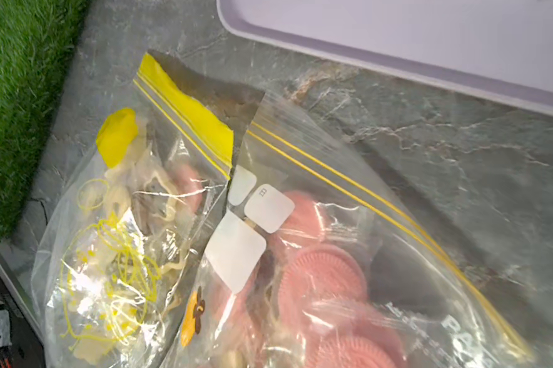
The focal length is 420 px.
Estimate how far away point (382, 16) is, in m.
0.221
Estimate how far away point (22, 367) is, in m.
0.405
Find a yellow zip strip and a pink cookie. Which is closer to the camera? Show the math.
Yellow zip strip: pixel (505, 327), depth ≈ 17.2 cm
Pink cookie: pixel (321, 272), depth ≈ 19.9 cm
Depths: 17.2 < 19.9
Closer: yellow zip strip
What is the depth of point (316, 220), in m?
0.210
